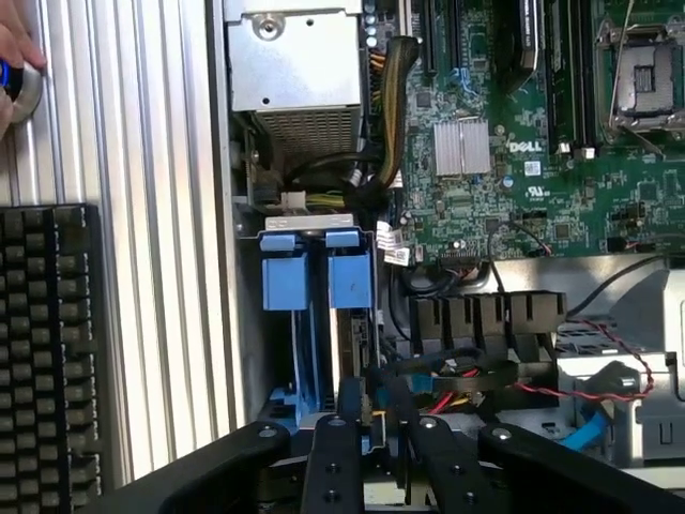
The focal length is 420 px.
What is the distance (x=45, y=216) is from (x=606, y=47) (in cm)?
48.3

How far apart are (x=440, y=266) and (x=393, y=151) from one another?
11.6 cm

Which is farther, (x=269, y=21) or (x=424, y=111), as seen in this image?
(x=424, y=111)

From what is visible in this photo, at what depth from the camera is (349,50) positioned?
0.20 metres

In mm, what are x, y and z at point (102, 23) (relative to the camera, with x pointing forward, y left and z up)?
(370, 213, 212)

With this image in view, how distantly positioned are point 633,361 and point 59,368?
428 mm

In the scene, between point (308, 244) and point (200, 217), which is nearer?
point (308, 244)

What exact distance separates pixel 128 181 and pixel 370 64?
233mm

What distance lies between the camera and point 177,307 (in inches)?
14.91

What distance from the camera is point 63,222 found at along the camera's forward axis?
0.34 meters

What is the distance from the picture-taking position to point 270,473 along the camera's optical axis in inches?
3.77

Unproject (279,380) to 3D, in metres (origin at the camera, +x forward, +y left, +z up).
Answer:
(0.272, 0.040, -0.077)

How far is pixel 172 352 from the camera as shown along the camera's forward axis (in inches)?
14.96

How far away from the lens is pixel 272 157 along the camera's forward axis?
24.9 cm

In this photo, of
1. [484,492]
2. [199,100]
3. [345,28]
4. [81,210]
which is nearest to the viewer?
[484,492]

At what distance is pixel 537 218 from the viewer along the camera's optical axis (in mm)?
348

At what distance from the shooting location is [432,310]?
0.28 m

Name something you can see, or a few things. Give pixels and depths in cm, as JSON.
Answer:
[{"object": "motherboard", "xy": [557, 181], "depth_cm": 34.9}]
